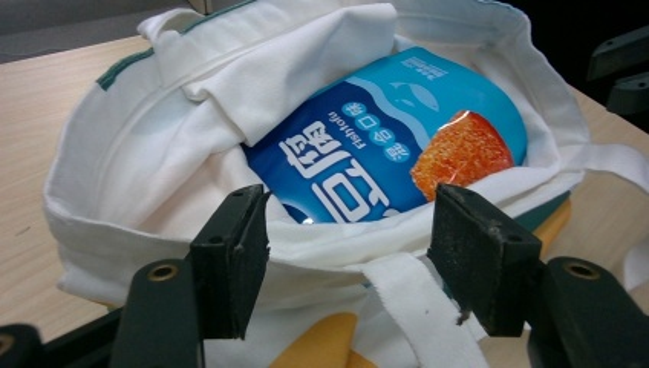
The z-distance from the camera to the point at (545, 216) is 8.3 in.
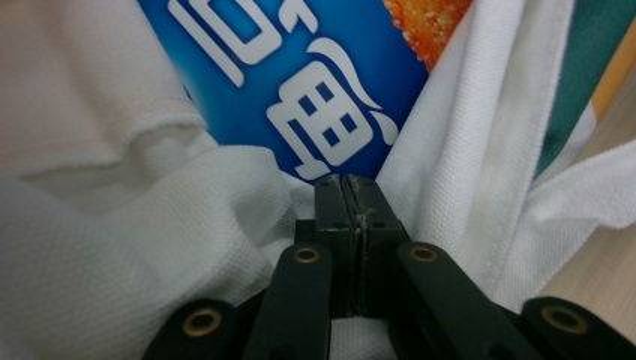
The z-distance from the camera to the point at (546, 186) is 4.3 in.
